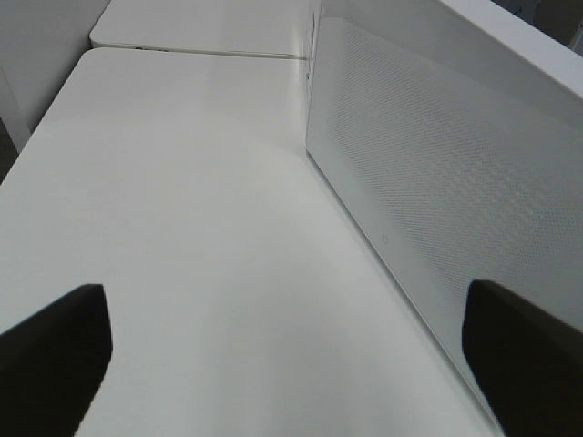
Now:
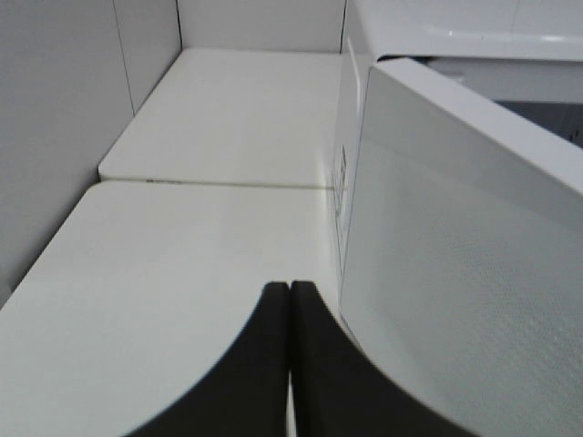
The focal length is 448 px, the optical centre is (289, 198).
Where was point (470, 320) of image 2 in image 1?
[392, 124]
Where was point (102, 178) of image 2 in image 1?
[94, 45]
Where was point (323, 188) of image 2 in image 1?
[297, 57]
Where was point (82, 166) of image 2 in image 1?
[75, 32]
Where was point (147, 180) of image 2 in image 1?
[136, 47]
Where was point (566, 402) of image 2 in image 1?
[442, 162]
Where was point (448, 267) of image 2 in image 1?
[380, 87]
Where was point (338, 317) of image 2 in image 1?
[304, 154]
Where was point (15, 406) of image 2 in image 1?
[50, 212]
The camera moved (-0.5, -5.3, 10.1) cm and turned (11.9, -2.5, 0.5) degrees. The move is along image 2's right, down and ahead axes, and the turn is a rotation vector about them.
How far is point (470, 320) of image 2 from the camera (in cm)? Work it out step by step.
Same point in image 1: (392, 124)
Lens distortion: small
Without the rotation = (392, 124) rotated by (-11.9, 2.5, -0.5) degrees = (411, 216)
Parallax in y = 216 - 320 = -104 px
Pixels from centre = 216 - 198 = 18 px
Depth = (focal length * move down - pixels from centre * move ahead) / parallax = (448 * (-5.3) - 18 * 10.1) / (-104) = (-2374.4 - 181.8) / (-104) = -2556.2 / (-104) = 24.6 cm
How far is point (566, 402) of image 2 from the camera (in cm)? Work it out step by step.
Same point in image 1: (442, 162)
Lens distortion: small
Without the rotation = (442, 162) rotated by (-11.9, 2.5, -0.5) degrees = (465, 254)
Parallax in y = 254 - 402 = -148 px
Pixels from centre = 254 - 198 = 56 px
Depth = (focal length * move down - pixels from centre * move ahead) / parallax = (448 * (-5.3) - 56 * 10.1) / (-148) = (-2374.4 - 565.6) / (-148) = -2940 / (-148) = 19.9 cm
